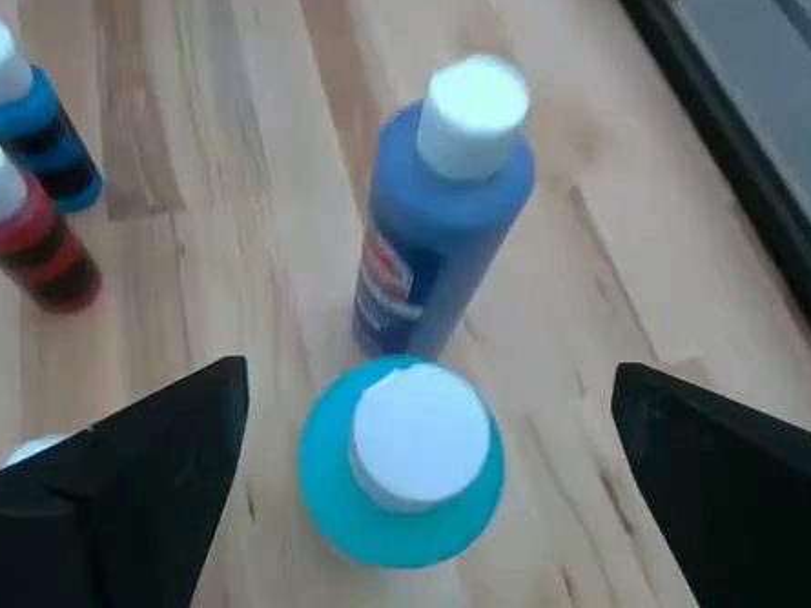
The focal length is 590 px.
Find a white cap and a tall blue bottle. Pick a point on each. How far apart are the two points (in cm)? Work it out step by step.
White cap: at (474, 113), depth ≈ 15.3 cm
Tall blue bottle: at (454, 159), depth ≈ 16.2 cm
Offset in the image plane ≈ 1.1 cm
Depth offset = 16.2 − 15.3 = 0.9 cm
Distance = √(offset in the image plane² + depth offset²) = √(1.1² + 0.9²) = 1.4 cm
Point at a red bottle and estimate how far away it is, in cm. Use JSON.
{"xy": [4, 215], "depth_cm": 21.8}
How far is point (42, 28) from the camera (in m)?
0.365
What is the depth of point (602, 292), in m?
0.319
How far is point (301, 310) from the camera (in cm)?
29.9
